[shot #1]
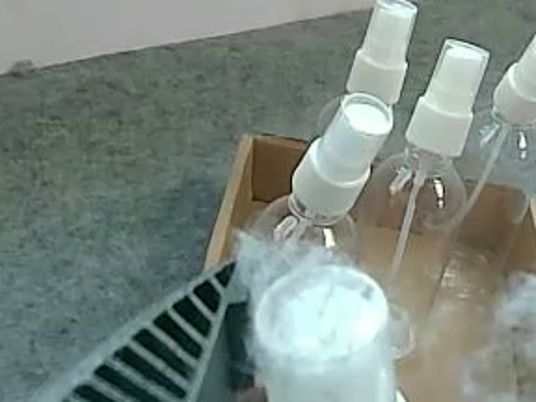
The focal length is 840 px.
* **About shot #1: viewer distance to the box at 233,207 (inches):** 15.4
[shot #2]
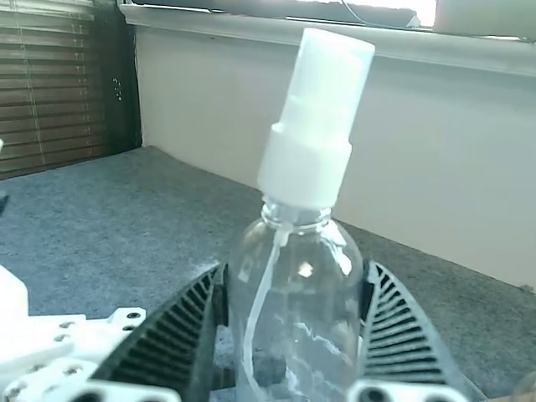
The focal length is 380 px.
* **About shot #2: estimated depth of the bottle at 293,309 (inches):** 4.5
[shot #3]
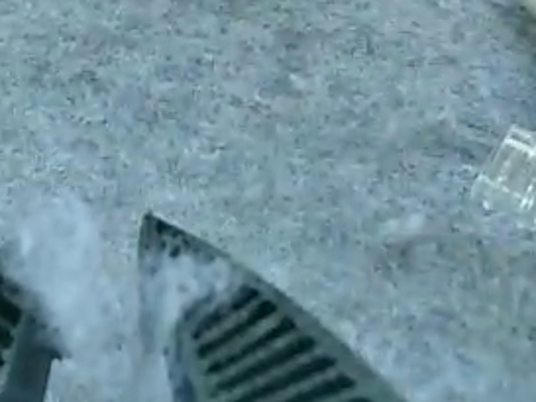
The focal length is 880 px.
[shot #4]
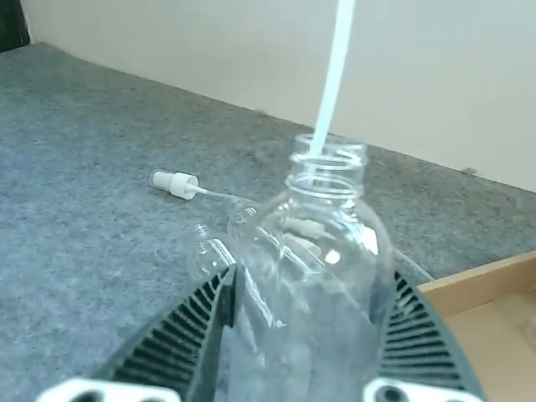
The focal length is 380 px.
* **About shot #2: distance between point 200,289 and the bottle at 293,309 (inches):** 1.1
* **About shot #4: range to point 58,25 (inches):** 24.3
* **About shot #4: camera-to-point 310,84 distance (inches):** 18.5
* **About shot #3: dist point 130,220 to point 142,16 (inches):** 2.3
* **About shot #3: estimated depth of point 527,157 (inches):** 8.8
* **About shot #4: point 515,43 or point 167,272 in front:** point 167,272
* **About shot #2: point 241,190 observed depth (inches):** 25.7
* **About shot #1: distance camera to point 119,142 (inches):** 18.7
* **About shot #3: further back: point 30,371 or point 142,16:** point 142,16
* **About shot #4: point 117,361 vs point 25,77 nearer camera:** point 117,361
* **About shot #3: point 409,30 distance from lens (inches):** 9.3
